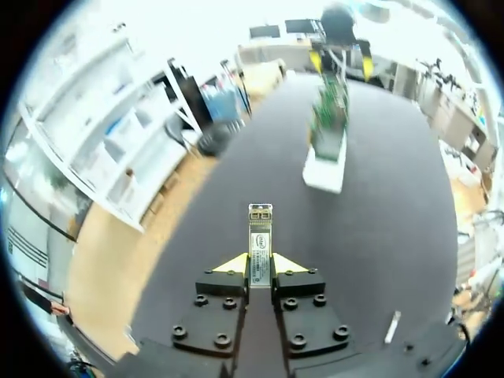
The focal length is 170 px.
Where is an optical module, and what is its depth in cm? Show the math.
Pixel: (260, 228)
Endpoints: (248, 246), (272, 246)
Apparent span = 272 - 248 = 24 px
True span: about 1.6 cm
Depth = focal length * true span / apparent span = 170 * 1.6 / 24 = 11.3 cm
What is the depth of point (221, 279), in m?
0.078
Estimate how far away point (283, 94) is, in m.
0.565
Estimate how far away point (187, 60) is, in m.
1.529
